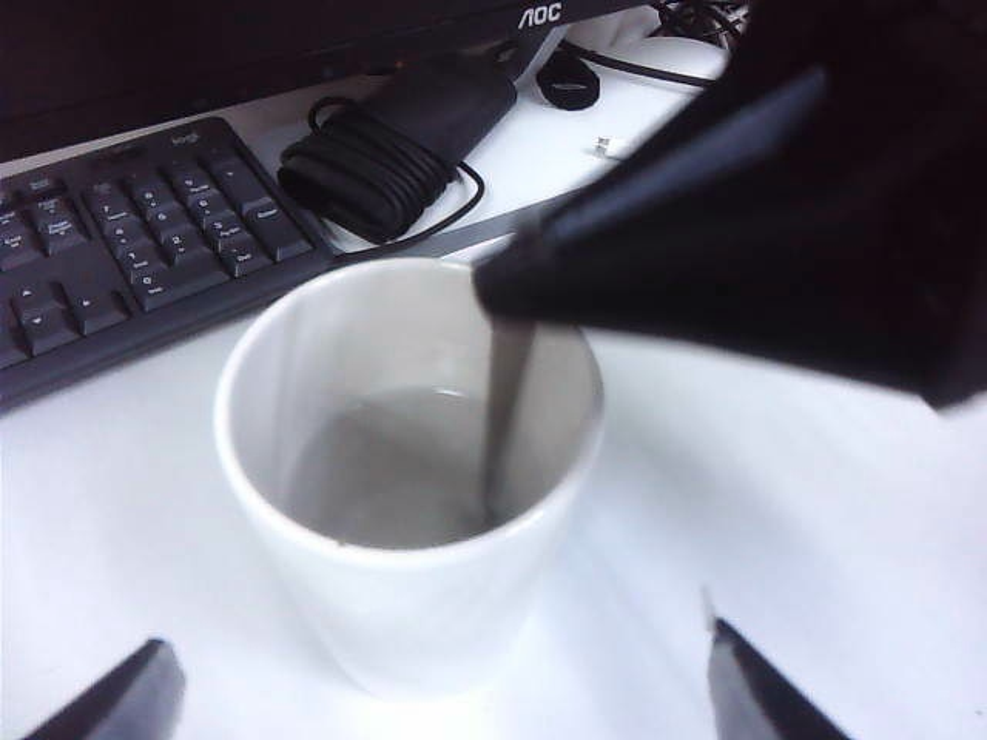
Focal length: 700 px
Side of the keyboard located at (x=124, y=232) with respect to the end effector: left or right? Left.
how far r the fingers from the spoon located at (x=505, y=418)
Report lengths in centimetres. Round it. 11 cm.
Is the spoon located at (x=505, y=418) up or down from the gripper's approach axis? Down.
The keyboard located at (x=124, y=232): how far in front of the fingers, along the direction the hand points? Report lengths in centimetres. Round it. 24 cm.
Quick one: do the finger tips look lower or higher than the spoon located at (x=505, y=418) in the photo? Lower.
